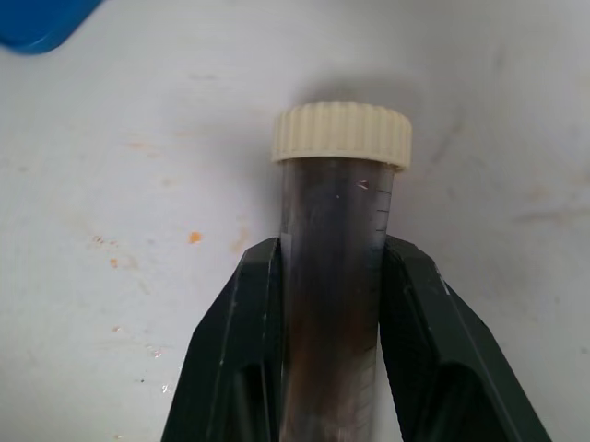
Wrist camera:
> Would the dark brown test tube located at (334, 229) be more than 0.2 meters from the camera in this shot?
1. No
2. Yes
1
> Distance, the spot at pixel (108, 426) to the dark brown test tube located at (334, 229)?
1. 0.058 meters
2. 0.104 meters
2
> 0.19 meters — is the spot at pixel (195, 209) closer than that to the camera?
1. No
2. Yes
2
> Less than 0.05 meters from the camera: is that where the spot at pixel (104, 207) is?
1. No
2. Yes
1
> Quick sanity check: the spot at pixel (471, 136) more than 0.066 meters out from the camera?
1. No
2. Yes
2
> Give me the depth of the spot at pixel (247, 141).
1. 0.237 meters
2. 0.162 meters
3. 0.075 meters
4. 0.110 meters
4
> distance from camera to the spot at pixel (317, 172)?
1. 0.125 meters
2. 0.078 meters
2
